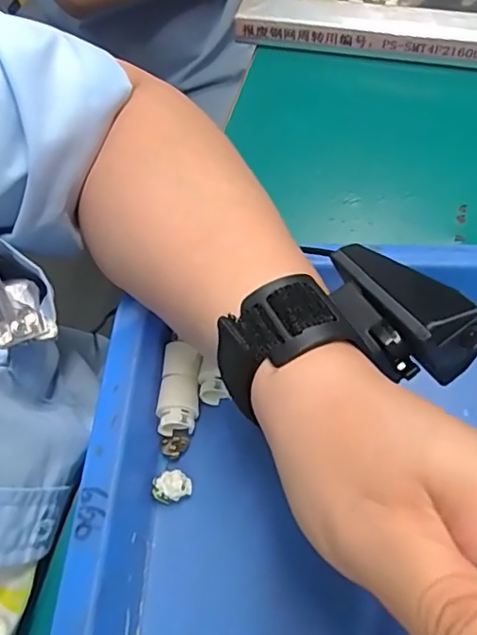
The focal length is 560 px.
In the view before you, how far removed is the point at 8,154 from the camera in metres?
0.25

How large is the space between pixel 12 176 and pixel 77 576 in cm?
17.7

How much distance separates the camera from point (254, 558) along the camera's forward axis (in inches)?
10.70

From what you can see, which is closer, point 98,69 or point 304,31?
point 98,69

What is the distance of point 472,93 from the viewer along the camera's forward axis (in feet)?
1.50

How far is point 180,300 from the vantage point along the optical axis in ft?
0.78

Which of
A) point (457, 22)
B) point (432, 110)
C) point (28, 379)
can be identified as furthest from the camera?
point (432, 110)

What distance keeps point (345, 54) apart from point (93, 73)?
0.26 meters

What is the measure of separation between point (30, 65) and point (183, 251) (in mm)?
117

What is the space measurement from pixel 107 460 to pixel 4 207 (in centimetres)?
13.0

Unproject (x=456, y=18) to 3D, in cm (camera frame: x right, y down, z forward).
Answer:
(17.6, -24.3, 43.1)

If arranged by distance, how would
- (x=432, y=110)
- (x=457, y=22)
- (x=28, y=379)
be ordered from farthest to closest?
1. (x=432, y=110)
2. (x=457, y=22)
3. (x=28, y=379)

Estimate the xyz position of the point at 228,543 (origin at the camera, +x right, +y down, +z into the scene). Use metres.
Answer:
(-0.005, 0.106, 0.276)

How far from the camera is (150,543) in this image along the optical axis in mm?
277

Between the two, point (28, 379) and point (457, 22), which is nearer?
point (28, 379)

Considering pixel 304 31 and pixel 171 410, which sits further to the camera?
pixel 304 31

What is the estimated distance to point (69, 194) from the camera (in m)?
0.28

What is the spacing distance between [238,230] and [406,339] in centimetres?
8.3

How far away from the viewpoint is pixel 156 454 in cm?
29.5

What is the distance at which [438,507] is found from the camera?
0.15 m

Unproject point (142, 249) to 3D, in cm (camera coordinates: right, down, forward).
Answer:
(-4.4, -3.2, 25.7)

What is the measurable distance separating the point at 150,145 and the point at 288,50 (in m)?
0.25

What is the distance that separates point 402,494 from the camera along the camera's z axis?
0.15 meters
